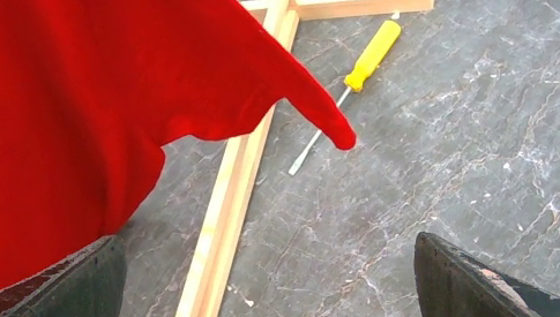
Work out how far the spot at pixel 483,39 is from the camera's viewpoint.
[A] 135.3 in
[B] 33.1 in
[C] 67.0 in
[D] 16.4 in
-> [D] 16.4 in
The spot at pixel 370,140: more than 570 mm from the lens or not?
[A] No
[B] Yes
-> [A] No
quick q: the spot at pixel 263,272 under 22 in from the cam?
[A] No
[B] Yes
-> [B] Yes
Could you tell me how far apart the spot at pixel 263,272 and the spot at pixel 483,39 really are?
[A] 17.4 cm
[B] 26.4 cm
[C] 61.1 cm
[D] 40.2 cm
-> [B] 26.4 cm
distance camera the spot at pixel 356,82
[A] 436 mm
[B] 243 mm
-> [A] 436 mm
